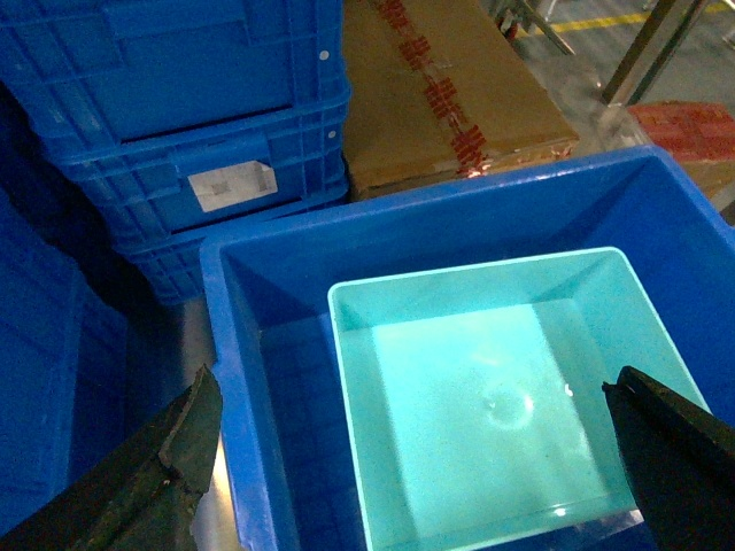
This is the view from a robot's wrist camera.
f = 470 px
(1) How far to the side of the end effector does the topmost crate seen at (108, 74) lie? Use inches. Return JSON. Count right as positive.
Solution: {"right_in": -9.4}
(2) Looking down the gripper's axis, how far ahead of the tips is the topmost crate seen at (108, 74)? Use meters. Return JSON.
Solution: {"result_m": 0.364}
